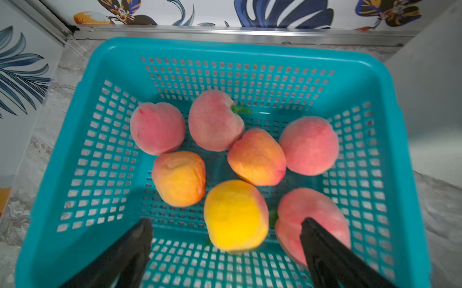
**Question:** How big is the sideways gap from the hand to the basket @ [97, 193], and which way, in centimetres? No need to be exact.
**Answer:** left: 17 cm

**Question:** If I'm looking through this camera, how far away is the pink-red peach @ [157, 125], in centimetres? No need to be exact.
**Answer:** about 21 cm

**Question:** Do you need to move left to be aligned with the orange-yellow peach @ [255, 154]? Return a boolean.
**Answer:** false

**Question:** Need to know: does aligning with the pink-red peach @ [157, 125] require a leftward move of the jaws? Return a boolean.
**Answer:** true

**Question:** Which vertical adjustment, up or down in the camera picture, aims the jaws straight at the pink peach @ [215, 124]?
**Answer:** up

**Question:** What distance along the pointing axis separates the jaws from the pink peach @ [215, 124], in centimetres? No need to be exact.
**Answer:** about 12 cm

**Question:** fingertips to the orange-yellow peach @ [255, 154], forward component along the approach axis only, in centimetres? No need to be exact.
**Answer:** about 10 cm

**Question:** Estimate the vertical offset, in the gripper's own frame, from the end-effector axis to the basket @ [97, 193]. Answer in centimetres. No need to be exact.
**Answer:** down: 7 cm

